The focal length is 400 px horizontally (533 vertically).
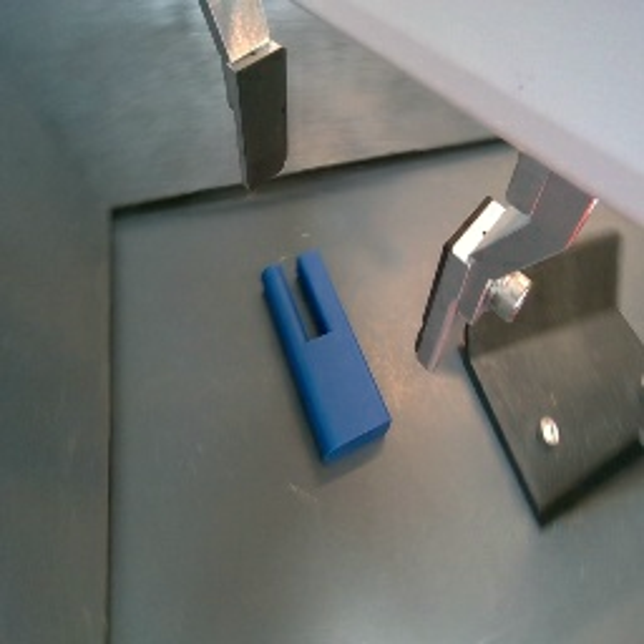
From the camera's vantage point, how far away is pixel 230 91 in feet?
0.48

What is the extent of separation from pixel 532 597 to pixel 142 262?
10.49 inches

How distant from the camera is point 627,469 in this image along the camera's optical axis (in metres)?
0.22

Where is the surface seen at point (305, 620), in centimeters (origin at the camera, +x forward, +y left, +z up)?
(17.6, 0.4, -10.0)

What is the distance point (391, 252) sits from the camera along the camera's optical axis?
28.4cm

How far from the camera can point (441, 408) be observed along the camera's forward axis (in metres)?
0.23

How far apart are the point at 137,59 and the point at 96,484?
20.9 cm

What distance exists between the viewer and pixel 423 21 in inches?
2.80

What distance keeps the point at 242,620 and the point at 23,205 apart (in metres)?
0.20

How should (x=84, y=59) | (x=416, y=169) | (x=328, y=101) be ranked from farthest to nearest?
1. (x=416, y=169)
2. (x=328, y=101)
3. (x=84, y=59)

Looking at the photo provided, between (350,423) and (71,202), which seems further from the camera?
(71,202)

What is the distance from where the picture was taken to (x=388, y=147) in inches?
12.50

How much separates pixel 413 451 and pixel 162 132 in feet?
0.76

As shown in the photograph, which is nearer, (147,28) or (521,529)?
(521,529)

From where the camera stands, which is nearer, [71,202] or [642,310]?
[71,202]

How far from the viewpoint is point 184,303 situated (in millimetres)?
251

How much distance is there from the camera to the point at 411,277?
0.27 metres

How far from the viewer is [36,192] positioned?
0.23 metres

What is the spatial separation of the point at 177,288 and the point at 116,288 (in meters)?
0.04

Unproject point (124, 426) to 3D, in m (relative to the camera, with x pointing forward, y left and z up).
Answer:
(0.211, 0.103, -0.041)

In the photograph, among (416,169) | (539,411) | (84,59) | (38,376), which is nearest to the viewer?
(38,376)

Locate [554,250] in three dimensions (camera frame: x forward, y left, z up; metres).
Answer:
(0.087, -0.054, 0.012)

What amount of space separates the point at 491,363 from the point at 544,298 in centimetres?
4.8
